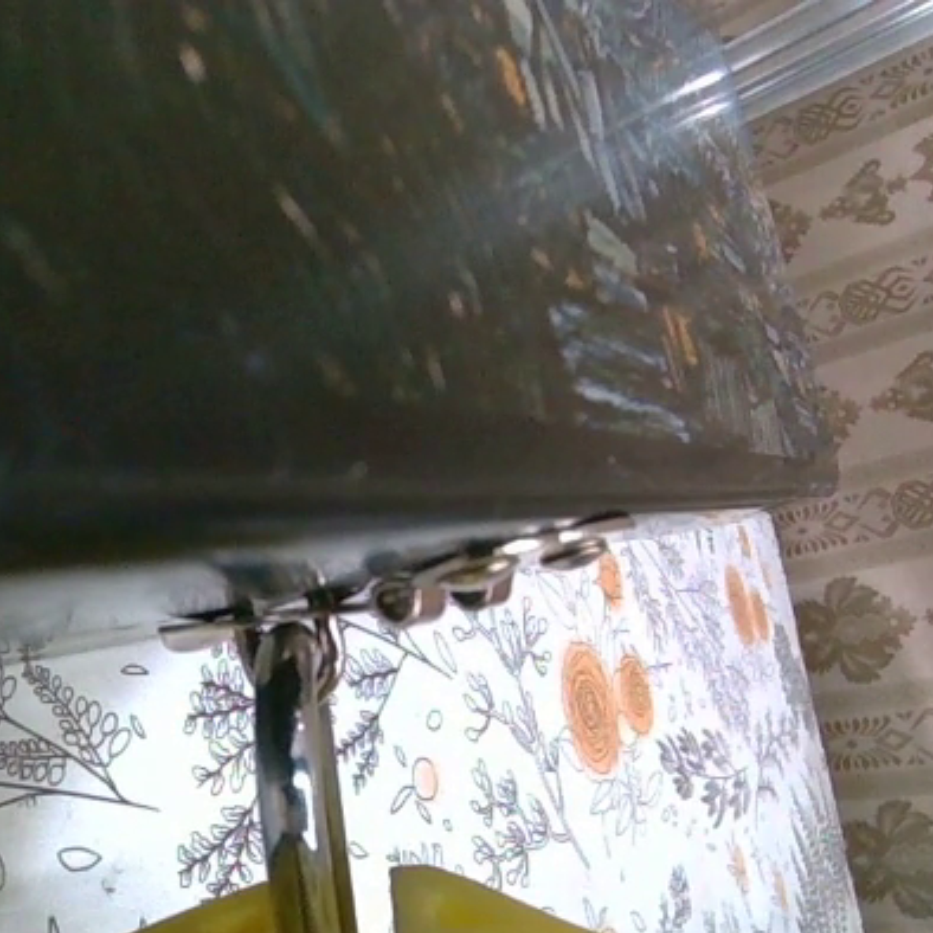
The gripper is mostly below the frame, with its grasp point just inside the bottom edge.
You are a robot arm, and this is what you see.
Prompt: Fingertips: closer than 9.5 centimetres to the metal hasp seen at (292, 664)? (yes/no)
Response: Yes.

